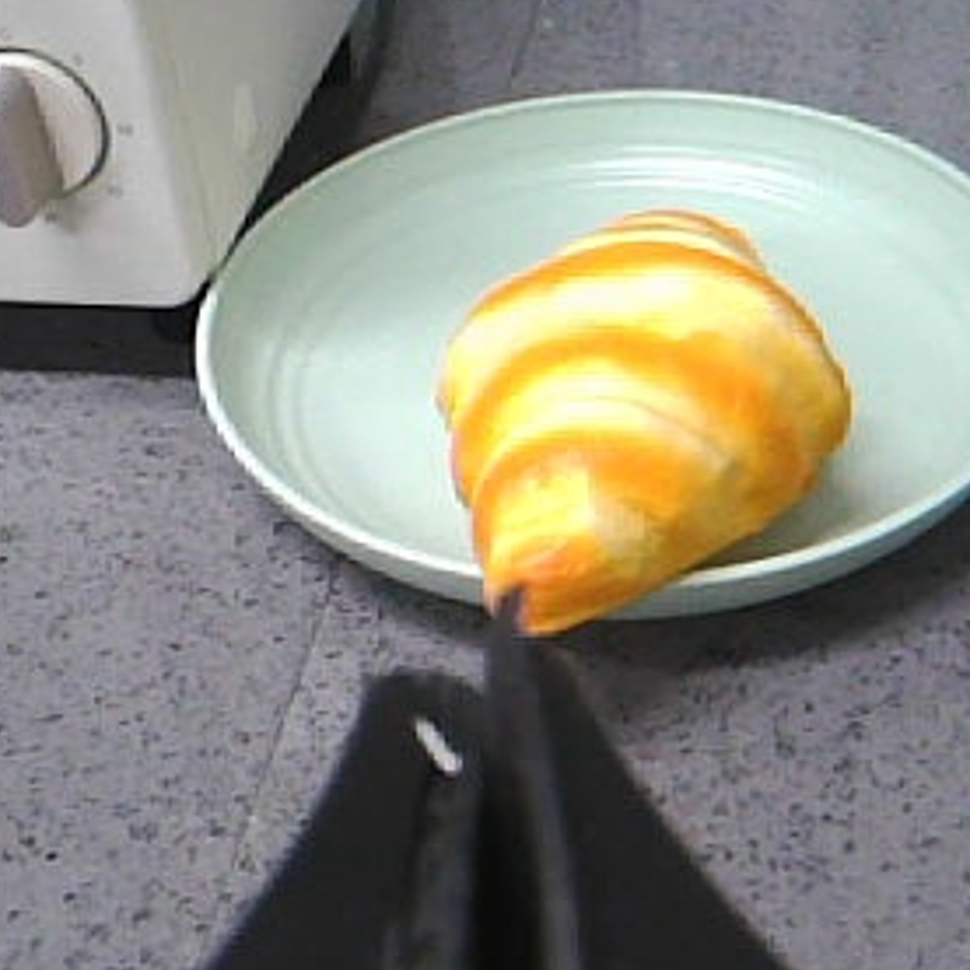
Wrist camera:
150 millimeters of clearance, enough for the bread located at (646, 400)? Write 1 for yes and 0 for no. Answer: 1
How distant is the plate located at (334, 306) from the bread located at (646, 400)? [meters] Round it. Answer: Close to 0.14 meters.
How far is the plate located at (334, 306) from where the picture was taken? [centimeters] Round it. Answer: Maybe 44 centimeters.
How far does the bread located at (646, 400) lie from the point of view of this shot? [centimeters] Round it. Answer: The depth is 32 centimeters.
